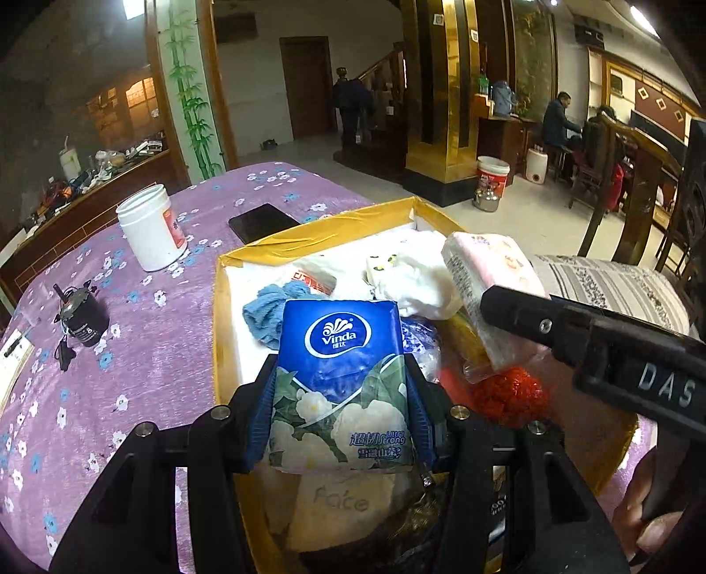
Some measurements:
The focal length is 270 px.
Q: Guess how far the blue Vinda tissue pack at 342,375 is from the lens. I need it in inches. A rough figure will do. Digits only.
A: 4
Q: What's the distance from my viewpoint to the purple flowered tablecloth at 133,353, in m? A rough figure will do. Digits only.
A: 0.22
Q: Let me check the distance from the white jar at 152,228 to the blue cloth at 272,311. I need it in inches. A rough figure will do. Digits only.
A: 10
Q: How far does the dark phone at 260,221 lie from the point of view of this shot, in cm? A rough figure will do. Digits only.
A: 39
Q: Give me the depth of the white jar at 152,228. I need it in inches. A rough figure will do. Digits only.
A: 12
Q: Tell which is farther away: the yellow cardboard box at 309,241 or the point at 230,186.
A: point at 230,186
